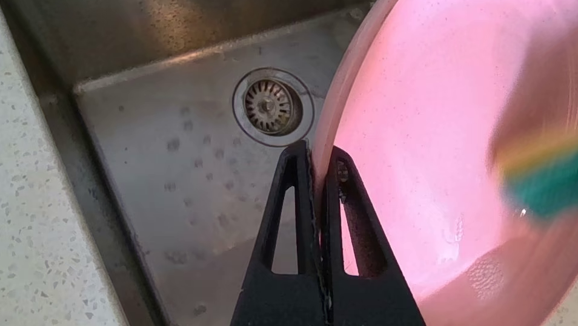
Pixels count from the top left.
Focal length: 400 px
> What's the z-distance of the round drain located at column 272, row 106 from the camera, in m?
Approximately 0.546m
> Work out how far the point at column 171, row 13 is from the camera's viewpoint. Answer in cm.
Approximately 44.6cm
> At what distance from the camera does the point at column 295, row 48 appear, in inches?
Approximately 23.0in
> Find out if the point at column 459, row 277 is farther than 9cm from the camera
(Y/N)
Y
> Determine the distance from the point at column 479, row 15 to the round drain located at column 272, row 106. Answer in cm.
Approximately 38.9cm
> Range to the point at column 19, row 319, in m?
Approximately 0.225m
